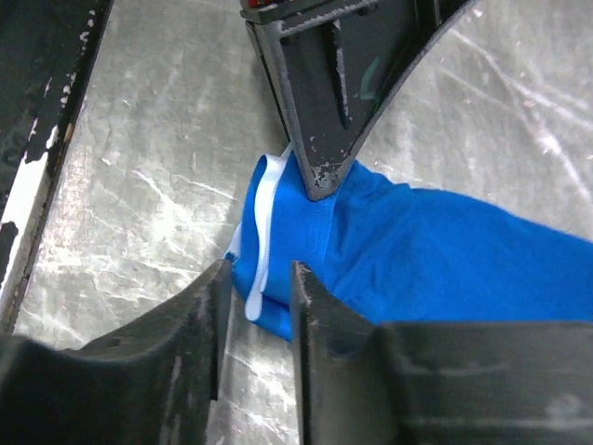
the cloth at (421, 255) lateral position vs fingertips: Right by 7.3 centimetres.
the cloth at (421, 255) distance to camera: 18.8 centimetres.
